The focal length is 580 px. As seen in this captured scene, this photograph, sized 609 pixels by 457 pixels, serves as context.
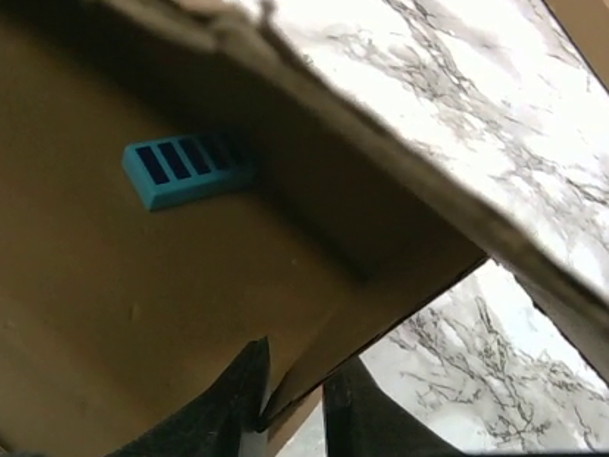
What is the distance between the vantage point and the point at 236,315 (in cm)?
26.2

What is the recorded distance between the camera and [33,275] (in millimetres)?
246

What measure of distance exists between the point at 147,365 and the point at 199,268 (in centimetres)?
5.1

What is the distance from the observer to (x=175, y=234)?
0.27m

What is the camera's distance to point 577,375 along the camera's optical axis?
0.31 metres

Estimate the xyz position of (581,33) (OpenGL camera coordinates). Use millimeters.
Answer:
(187, 132, -395)

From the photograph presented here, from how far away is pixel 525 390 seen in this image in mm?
302

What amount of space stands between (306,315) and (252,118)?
0.10 m

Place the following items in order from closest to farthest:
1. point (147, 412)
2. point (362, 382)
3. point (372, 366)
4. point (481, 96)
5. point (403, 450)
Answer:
point (403, 450) < point (362, 382) < point (147, 412) < point (372, 366) < point (481, 96)

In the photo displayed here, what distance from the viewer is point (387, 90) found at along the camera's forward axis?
35.2 cm

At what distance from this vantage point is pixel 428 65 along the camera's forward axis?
36.7 cm

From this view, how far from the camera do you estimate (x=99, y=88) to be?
298 mm

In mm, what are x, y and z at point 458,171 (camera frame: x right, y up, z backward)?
(91, 33, -343)

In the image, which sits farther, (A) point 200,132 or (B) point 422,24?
(B) point 422,24

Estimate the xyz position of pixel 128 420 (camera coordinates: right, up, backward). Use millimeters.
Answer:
(-70, -77, -226)

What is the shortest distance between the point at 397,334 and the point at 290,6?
205 millimetres

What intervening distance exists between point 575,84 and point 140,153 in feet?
0.95

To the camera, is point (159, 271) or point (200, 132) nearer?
point (159, 271)

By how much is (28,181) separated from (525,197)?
10.64 inches

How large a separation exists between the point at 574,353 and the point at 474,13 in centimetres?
22.8

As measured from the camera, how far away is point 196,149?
0.28m

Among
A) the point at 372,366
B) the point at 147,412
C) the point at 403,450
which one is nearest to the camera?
the point at 403,450

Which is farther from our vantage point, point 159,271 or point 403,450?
point 159,271
